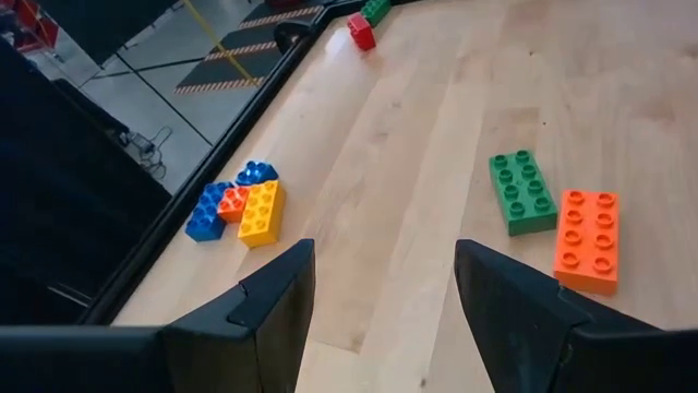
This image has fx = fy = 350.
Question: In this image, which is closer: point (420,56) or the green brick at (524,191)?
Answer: The green brick at (524,191) is nearer the lens.

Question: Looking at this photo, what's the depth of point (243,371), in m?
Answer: 0.057 meters, roughly.

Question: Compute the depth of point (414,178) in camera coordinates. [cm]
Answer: It's roughly 31.9 centimeters from the lens.

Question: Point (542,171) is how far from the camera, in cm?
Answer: Around 27.7 centimeters.

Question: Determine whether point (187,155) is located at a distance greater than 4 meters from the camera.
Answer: no

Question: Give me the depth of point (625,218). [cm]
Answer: It's about 23.1 centimeters away.

